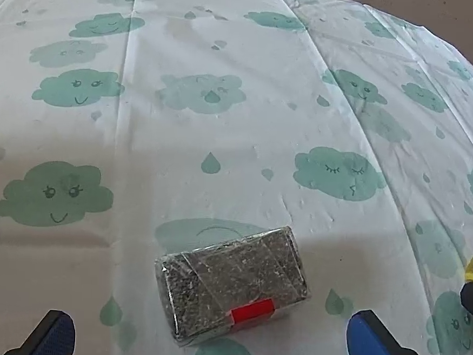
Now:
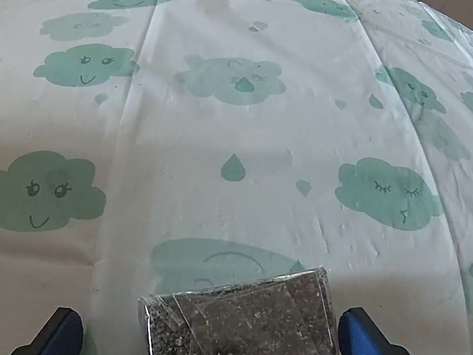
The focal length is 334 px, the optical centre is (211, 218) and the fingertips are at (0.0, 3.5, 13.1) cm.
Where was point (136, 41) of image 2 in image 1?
[118, 65]
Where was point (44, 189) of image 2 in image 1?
[59, 191]
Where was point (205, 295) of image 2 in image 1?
[205, 250]
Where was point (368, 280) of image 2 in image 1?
[328, 241]
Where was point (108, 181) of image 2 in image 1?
[113, 181]
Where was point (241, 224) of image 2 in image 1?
[222, 206]
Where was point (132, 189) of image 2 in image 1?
[134, 186]
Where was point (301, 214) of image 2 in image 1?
[268, 194]
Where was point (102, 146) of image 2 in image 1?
[103, 154]
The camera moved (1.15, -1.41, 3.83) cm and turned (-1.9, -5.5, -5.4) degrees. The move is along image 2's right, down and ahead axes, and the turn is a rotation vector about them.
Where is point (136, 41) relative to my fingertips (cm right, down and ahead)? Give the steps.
Same point in image 1: (118, 65)
Lens distortion: large, but it has little effect on this depth
Corrected for the turn = (118, 65) rotated by (1.9, 5.5, 5.4) degrees = (166, 48)
Shift in x = 166 - 136 = 30 px
Pixels from centre = 166 - 211 = -45 px
Depth = (focal length * move right - pixels from centre * move ahead) / shift = (334 * 1.15 - (-45) * 3.83) / 30 = (384.1 - (-172.35)) / 30 = 556.45 / 30 = 18.5 cm
Right of the camera: about -4.7 cm
Down from the camera: about -11.1 cm
From the fingertips = (right, down, depth) - fingertips = (-4.7, -11.1, 18.5) - (0.0, 3.5, 13.1) = (-4.7, -14.6, 5.4) cm
Between the fingers? no
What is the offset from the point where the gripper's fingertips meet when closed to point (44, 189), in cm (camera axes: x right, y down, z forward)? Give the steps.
Same point in image 1: (59, 191)
Lens distortion: large, but it has little effect on this depth
Corrected for the turn = (59, 191) rotated by (1.9, 5.5, 5.4) degrees = (99, 169)
Shift in x = 99 - 44 = 55 px
Pixels from centre = 99 - 211 = -112 px
Depth = (focal length * move right - pixels from centre * move ahead) / shift = (334 * 1.15 - (-112) * 3.83) / 55 = (384.1 - (-428.96)) / 55 = 813.06 / 55 = 14.8 cm
Right of the camera: about -8.2 cm
Down from the camera: about -1.4 cm
From the fingertips = (right, down, depth) - fingertips = (-8.2, -1.4, 14.8) - (0.0, 3.5, 13.1) = (-8.2, -4.9, 1.7) cm
Between the fingers? no
